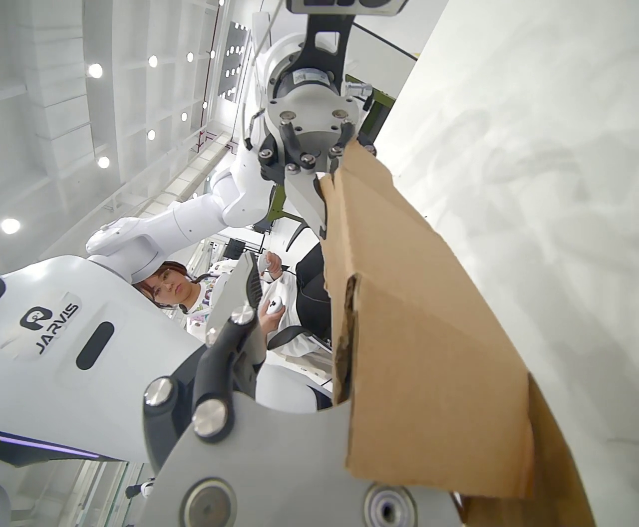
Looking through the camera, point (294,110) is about 0.177 metres away.
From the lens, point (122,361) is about 0.328 metres away.
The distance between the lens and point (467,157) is 0.291 metres.
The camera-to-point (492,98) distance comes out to 0.271 metres.
